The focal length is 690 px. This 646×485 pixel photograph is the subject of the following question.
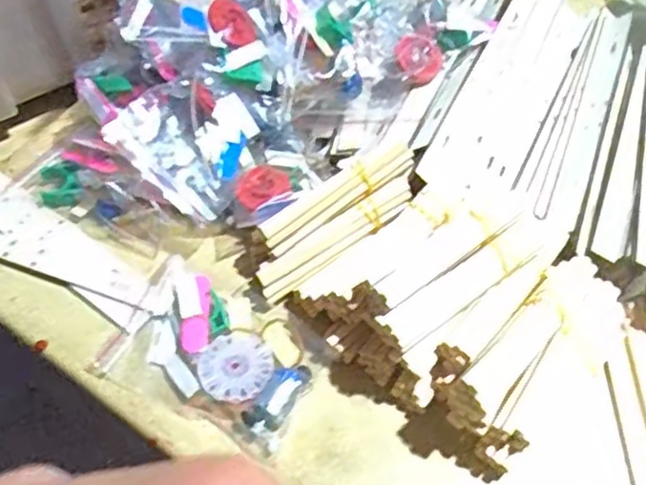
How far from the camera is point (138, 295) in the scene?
15.97 inches

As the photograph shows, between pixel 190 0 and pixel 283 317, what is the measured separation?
200 millimetres

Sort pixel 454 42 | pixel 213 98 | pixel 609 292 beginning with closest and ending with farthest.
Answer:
pixel 609 292 < pixel 213 98 < pixel 454 42

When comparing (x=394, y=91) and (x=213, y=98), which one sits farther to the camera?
(x=394, y=91)

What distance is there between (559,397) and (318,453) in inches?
5.01

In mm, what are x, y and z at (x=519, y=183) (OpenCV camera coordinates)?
(118, -35, 418)

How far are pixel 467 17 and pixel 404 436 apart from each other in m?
0.28

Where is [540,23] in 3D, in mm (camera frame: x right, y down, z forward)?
(153, -154, 487)

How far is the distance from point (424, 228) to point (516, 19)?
20.0 cm

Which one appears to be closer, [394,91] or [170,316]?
[170,316]

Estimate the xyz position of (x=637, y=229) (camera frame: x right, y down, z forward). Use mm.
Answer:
(174, -7, 384)

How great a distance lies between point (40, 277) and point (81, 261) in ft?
0.08

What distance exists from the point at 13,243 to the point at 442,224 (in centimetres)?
25.7

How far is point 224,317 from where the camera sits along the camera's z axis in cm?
39.0

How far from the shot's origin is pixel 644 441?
355mm

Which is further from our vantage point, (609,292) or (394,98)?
(394,98)

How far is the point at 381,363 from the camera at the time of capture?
1.221 ft

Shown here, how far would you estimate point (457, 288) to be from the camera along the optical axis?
35.8 cm

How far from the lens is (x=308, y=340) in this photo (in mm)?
390

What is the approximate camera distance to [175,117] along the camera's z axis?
16.46 inches

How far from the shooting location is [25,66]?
0.46 metres

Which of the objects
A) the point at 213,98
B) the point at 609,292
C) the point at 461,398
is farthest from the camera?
the point at 213,98

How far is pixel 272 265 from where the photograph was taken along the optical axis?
1.311 feet
